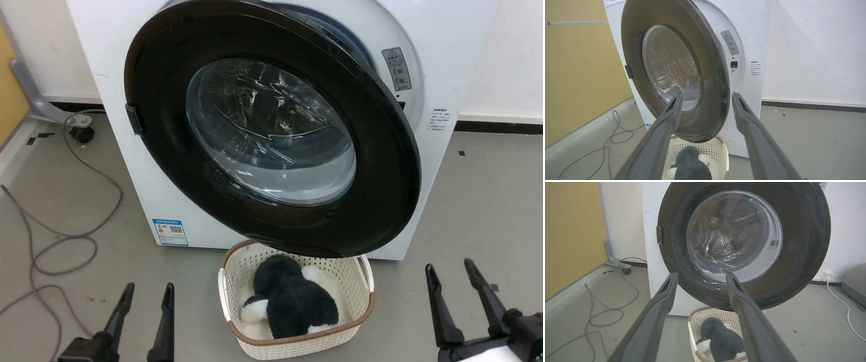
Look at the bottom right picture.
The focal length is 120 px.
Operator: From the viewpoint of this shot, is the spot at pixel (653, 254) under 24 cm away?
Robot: nope
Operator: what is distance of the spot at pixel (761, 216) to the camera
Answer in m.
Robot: ~0.434 m
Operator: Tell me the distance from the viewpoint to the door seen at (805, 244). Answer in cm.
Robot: ~32.4 cm
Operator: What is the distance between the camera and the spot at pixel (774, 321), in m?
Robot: ~0.744 m
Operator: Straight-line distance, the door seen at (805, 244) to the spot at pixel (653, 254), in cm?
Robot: ~50.8 cm
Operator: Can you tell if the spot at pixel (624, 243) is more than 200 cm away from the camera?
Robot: nope
